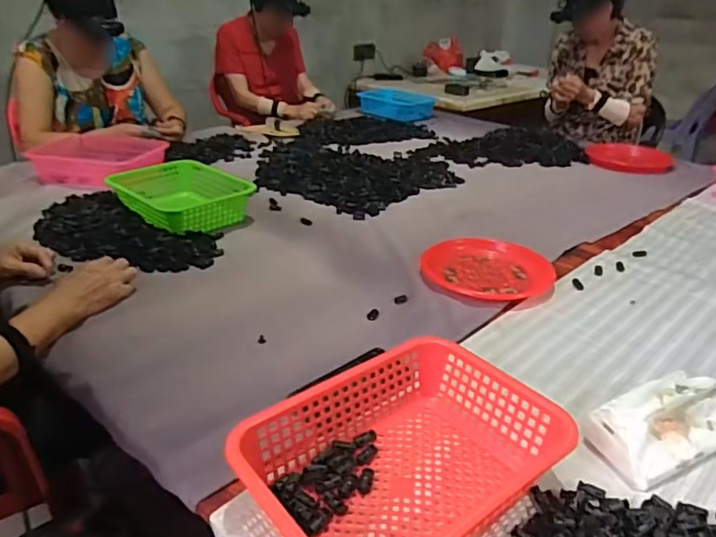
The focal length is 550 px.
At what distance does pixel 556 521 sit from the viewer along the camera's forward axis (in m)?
0.519

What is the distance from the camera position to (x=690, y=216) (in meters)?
1.235

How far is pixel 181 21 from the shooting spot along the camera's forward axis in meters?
2.284

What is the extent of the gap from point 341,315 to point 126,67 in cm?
120.3

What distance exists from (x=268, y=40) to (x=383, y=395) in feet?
5.634

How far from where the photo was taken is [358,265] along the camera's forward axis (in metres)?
0.984

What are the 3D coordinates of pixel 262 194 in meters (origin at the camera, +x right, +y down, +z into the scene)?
(-0.219, -0.169, 1.269)

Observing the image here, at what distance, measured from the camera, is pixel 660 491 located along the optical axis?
0.571 meters

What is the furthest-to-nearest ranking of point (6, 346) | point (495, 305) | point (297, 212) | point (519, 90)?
1. point (519, 90)
2. point (297, 212)
3. point (495, 305)
4. point (6, 346)

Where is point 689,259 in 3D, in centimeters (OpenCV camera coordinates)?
(62.4, -1.7, 104.2)

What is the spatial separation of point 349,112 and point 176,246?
46.47 inches

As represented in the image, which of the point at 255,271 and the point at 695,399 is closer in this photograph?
the point at 695,399

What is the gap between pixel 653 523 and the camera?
1.648ft

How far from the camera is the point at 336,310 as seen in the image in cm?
87.2

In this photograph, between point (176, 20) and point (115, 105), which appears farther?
point (176, 20)

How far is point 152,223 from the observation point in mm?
1078

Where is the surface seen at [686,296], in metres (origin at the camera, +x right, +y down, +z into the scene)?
(0.545, 0.047, 0.918)

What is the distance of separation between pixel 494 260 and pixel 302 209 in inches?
17.46

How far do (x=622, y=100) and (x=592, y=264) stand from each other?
0.914 meters

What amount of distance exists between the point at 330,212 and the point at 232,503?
0.746m

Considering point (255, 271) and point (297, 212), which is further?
point (297, 212)

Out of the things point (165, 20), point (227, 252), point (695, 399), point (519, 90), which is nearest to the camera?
point (695, 399)

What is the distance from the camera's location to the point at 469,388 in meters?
0.637
